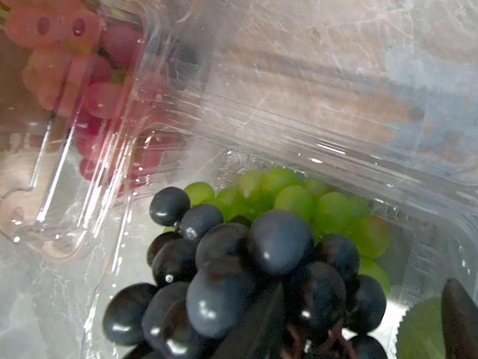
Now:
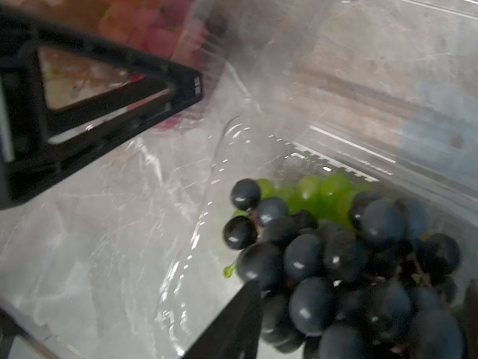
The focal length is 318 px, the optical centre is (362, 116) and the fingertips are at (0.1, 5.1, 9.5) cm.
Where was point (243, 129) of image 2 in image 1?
[176, 127]
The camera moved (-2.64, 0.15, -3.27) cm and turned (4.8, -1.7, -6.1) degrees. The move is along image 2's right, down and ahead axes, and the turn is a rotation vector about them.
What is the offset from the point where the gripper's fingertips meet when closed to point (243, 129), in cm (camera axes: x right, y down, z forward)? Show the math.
In image 1: (176, 127)
Lens distortion: small
With the camera's turn undone = (176, 127) rotated by (-4.8, 1.7, 6.1) degrees = (186, 134)
Shift in x = 186 − 243 = -57 px
Pixels from centre = 186 − 362 = -176 px
Depth = (focal length × move right − pixels from centre × move ahead) / shift = (318 × (-2.64) − (-176) × (-3.27)) / (-57) = (-839.52 − 575.52) / (-57) = -1415.04 / (-57) = 24.8 cm
Right of the camera = (x − centre x) × depth / focal length = (243 − 362) × 24.8 / 318 = -9.3 cm
Down from the camera = (y − centre y) × depth / focal length = (129 − 116) × 24.8 / 318 = 1.0 cm
From the fingertips = (right, down, depth) − fingertips = (-9.3, 1.0, 24.8) − (0.1, 5.1, 9.5) = (-9.4, -4.1, 15.3) cm
Is that point where the fingertips would close? no
